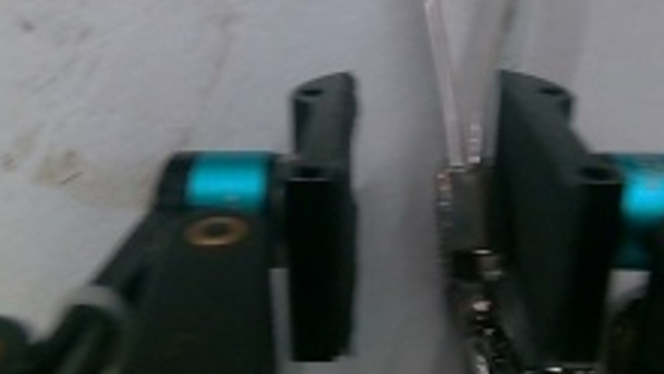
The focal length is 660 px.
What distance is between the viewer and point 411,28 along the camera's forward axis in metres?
0.125

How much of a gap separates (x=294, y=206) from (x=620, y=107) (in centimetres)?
7.4

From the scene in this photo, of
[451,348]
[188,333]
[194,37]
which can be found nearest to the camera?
[188,333]

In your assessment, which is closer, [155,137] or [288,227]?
[288,227]

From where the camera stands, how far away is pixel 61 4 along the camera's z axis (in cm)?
13.1

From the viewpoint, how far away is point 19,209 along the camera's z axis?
118mm

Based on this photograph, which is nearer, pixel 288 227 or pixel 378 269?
pixel 288 227

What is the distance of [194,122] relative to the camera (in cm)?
12.1

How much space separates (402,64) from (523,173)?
0.045 meters

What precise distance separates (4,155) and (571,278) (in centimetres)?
10.0

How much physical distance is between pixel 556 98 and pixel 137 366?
0.206 ft

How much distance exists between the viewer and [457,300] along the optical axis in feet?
0.296

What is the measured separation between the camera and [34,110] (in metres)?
0.124

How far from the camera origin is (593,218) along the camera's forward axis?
0.071m

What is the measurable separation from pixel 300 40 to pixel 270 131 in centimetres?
2.0

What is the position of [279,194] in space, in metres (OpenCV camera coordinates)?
(-0.006, 0.001, 0.082)

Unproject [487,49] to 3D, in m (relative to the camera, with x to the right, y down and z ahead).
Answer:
(0.030, -0.026, 0.122)

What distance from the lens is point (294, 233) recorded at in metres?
0.078

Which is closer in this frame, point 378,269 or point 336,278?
point 336,278

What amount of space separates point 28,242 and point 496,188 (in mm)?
79

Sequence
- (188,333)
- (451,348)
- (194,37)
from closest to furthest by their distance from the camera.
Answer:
(188,333) → (451,348) → (194,37)

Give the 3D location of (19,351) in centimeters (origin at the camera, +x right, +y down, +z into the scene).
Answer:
(-2.9, 1.5, 6.4)

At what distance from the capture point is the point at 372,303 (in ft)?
0.358
